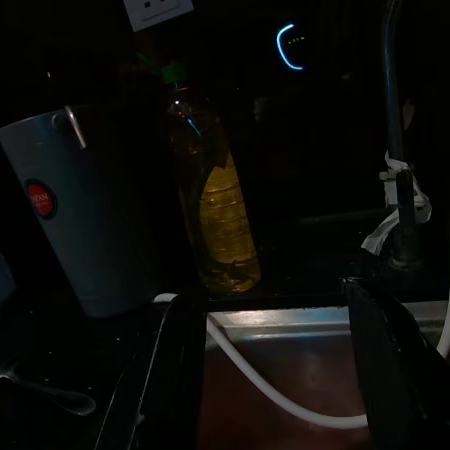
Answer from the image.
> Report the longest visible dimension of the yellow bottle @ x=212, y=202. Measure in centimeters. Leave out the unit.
25
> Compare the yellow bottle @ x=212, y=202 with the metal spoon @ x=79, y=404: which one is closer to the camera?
metal spoon
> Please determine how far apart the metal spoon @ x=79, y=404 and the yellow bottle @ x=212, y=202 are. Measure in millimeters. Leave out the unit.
237
